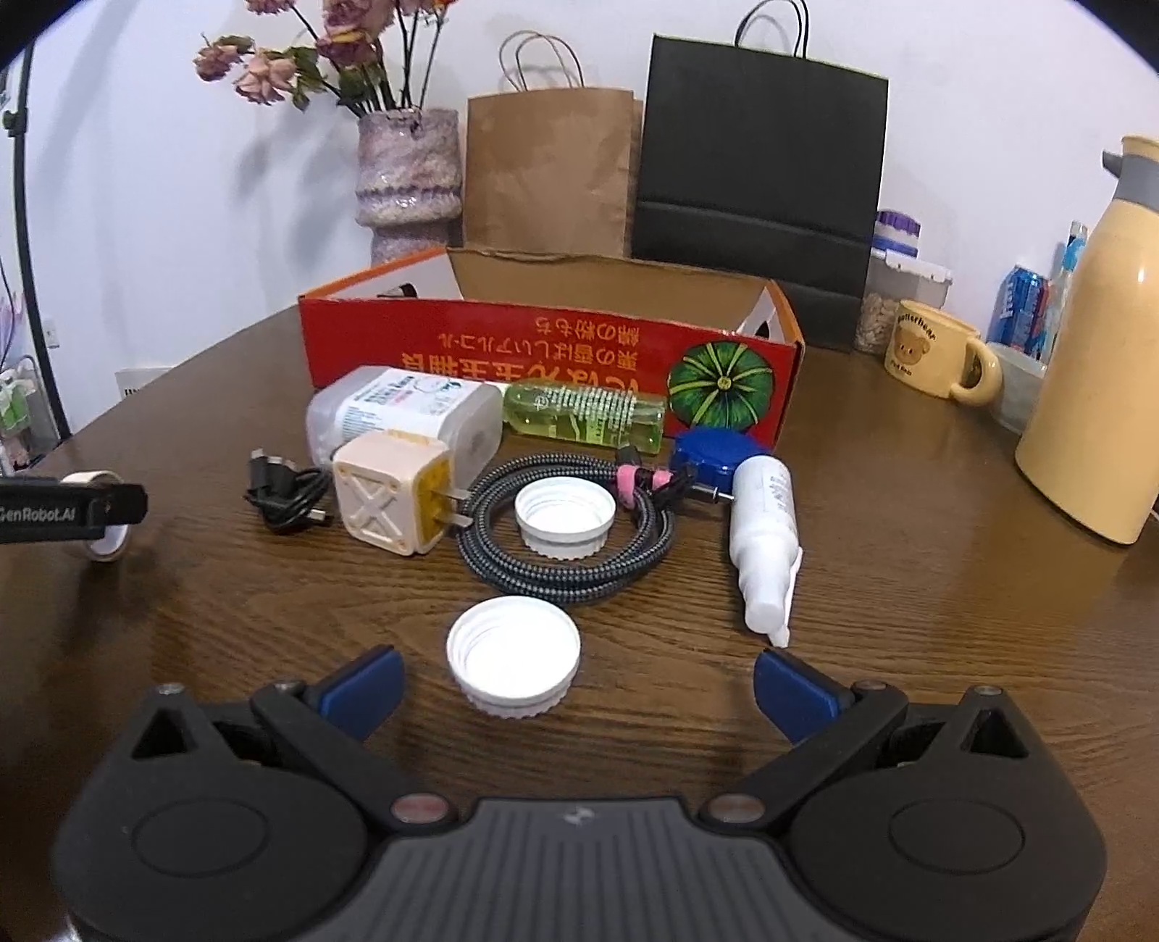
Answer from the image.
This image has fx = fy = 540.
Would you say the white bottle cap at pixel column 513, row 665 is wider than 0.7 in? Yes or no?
yes

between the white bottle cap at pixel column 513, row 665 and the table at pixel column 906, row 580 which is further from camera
the table

